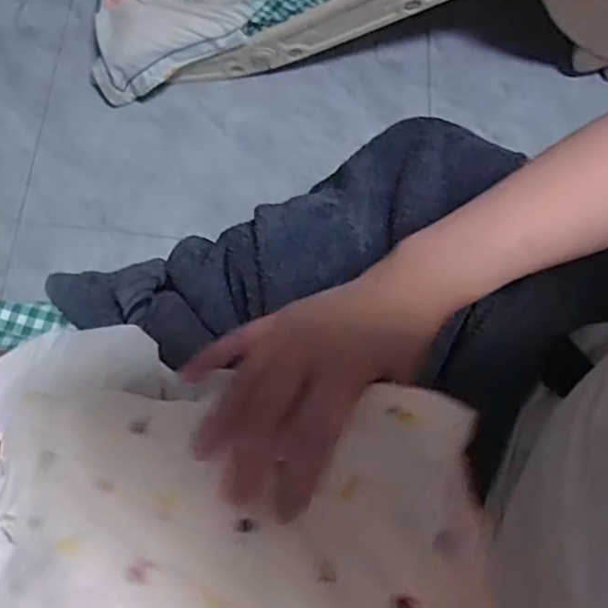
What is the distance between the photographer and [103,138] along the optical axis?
3.957 ft

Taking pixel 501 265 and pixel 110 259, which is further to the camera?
pixel 110 259

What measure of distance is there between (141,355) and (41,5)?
113.4 cm

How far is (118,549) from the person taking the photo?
0.367 meters

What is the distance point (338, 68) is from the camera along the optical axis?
53.05 inches

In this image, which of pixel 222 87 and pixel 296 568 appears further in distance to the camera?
pixel 222 87

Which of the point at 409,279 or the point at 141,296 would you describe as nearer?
the point at 409,279

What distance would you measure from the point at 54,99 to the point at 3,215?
0.265 metres

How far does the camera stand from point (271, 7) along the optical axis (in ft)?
3.789

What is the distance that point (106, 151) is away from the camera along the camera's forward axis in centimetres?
119.1

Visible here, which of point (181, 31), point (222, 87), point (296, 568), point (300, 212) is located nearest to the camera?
point (296, 568)

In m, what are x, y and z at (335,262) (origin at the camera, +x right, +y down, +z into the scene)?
(0.026, -0.038, 0.580)

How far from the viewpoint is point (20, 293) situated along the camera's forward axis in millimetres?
1150

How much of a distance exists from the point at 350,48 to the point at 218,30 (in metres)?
0.279

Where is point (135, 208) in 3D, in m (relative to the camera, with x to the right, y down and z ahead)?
(-0.321, -0.182, 1.193)

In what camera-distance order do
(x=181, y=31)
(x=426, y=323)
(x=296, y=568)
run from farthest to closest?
(x=181, y=31), (x=426, y=323), (x=296, y=568)

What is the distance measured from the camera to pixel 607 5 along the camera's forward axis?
118.3 cm

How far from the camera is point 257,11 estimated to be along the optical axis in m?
1.157

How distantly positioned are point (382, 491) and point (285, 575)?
0.216ft

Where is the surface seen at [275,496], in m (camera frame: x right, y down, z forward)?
(-0.017, 0.100, 0.357)

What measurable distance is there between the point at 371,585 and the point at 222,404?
12.0cm

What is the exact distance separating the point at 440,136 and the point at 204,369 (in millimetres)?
448

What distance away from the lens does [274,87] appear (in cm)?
130.9
